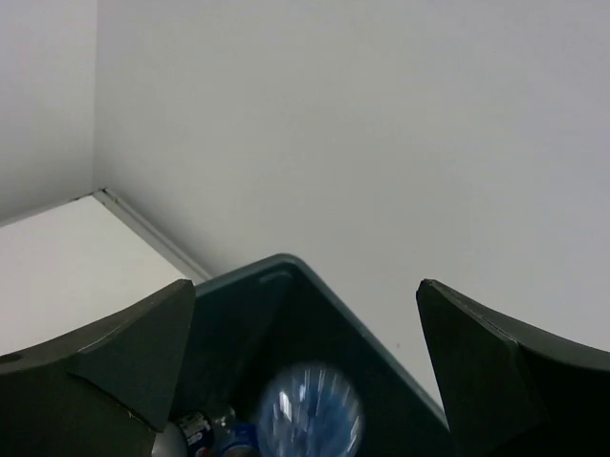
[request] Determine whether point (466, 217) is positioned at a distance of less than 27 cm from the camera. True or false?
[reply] false
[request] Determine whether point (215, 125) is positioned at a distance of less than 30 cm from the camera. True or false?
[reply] false
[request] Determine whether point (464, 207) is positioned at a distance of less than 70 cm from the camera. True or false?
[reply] true
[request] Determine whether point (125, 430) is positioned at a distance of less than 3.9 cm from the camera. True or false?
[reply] false
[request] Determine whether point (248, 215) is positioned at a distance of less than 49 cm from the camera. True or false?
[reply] false
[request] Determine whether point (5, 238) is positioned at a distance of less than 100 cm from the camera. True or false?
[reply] true
